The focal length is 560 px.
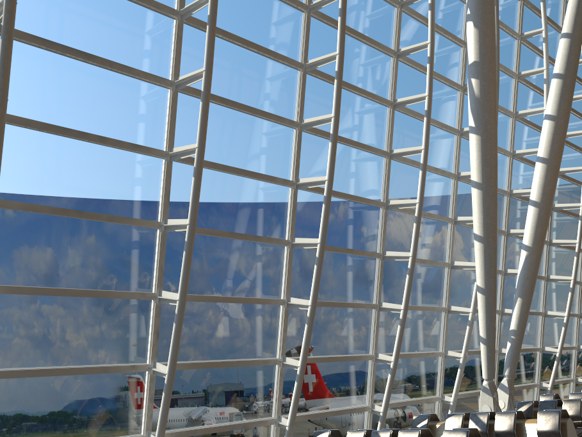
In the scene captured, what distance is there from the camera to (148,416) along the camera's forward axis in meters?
8.52

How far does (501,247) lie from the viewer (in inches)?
632

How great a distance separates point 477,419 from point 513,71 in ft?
33.3

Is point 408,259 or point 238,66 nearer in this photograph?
point 238,66

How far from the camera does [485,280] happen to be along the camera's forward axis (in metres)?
12.3

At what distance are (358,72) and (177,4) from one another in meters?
4.31

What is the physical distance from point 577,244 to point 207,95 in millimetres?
13485

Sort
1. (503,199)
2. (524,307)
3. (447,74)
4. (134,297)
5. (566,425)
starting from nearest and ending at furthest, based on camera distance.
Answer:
(134,297), (566,425), (524,307), (447,74), (503,199)

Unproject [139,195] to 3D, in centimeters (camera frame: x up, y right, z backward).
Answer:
(34, -232, -870)

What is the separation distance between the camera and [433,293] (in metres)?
13.8

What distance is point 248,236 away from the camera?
998 cm

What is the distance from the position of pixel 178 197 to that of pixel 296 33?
4.11 m

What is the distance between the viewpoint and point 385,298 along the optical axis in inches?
495

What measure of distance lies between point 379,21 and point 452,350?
808 cm

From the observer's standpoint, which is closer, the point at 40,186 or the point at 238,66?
the point at 40,186

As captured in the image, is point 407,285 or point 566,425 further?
point 407,285

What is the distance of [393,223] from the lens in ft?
42.1

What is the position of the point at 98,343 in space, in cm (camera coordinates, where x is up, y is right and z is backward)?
(-183, -284, -813)

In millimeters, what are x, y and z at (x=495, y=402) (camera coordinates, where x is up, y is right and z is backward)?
(-4102, 4575, -12406)

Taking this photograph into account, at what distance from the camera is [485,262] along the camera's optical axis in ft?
40.1

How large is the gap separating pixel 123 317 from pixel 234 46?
4.97 meters

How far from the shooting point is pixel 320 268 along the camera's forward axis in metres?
9.98

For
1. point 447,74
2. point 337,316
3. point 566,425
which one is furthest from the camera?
point 447,74
